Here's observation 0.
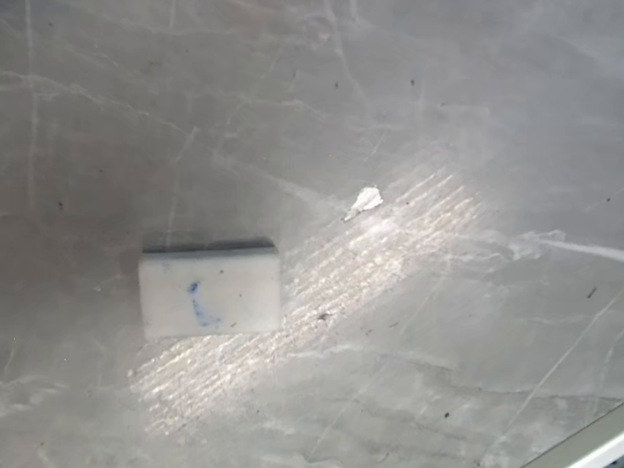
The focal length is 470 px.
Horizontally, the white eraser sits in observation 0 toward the left.
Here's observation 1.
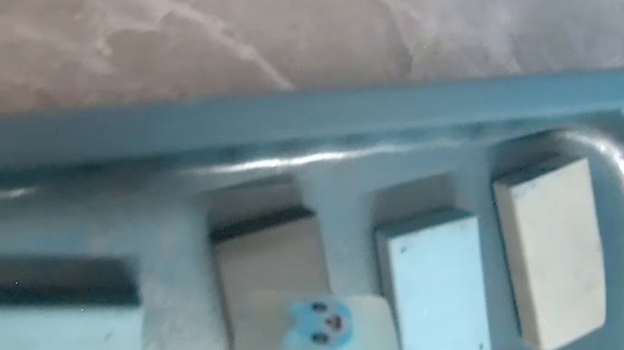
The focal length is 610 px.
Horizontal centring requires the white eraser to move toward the left.
